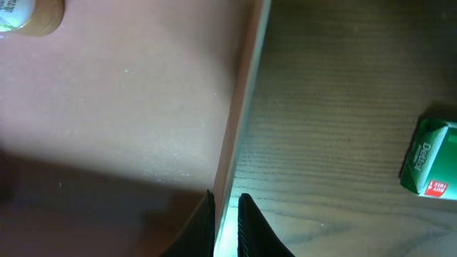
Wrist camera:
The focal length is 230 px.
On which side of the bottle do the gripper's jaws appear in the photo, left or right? Right
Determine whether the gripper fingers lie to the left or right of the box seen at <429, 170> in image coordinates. Left
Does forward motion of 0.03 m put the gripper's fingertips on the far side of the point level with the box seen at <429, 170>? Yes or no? No
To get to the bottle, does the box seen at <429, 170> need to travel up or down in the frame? Up
